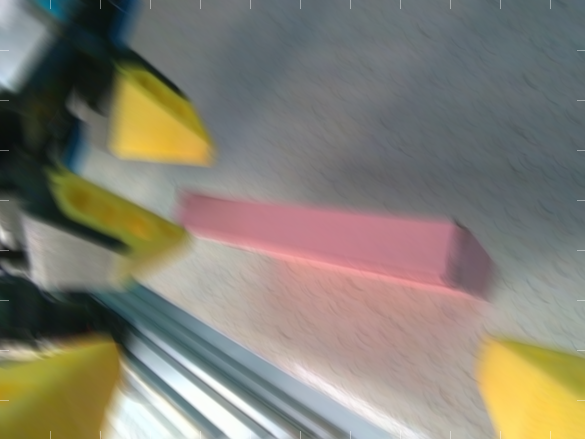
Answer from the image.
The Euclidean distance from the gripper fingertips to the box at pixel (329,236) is 9.8 cm.
